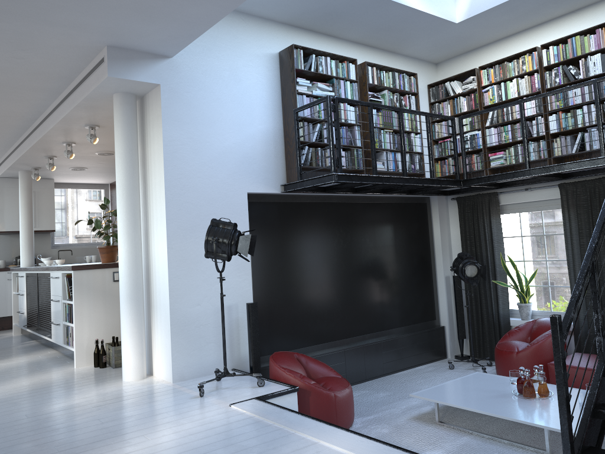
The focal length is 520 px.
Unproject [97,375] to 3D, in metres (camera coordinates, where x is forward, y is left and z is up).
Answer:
(5.71, 2.24, -1.84)

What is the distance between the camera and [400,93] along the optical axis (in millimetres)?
7412

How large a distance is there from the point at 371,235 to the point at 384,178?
1435 millimetres

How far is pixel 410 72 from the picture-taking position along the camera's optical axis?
7400 mm

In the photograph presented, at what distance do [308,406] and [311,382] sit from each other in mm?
216

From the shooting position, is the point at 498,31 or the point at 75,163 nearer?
the point at 498,31

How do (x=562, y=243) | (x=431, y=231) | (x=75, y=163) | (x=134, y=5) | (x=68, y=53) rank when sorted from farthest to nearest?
(x=75, y=163) > (x=431, y=231) > (x=562, y=243) > (x=68, y=53) > (x=134, y=5)

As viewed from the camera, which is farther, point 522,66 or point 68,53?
point 522,66

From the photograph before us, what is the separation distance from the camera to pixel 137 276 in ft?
17.9

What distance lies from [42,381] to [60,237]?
21.7 ft

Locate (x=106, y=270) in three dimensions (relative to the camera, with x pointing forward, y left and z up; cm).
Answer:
(647, 243, -80)

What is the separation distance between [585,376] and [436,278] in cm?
276

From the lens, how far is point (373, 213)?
725 cm

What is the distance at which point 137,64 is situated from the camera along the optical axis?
17.2 feet

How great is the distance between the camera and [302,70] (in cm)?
617

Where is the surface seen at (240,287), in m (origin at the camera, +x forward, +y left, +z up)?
(5.71, 0.67, -0.89)

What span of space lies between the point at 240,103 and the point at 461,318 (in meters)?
4.49

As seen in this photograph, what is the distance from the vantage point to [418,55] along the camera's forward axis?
7835 millimetres

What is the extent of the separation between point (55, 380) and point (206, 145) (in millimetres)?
2979

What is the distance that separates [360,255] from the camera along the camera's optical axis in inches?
276

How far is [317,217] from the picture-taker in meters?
6.62

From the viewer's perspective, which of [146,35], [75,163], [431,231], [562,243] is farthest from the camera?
[75,163]

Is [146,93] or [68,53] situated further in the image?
[146,93]
